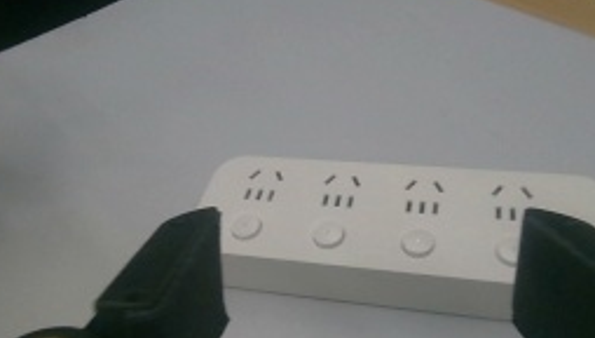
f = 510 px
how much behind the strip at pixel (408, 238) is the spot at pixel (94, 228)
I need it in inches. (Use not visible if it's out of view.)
About 3.2 in.

